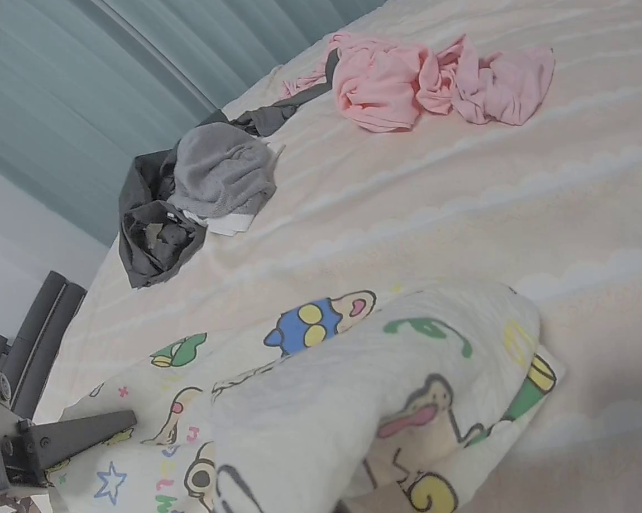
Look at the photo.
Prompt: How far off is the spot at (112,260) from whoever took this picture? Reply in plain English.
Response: Its depth is about 0.792 metres.

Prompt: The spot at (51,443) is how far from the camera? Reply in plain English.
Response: Roughly 0.098 metres from the viewpoint.

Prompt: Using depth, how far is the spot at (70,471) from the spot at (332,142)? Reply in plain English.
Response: 0.427 metres or so.

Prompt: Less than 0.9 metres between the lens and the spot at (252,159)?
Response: Yes

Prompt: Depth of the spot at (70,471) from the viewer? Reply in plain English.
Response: I'd estimate 0.101 metres.

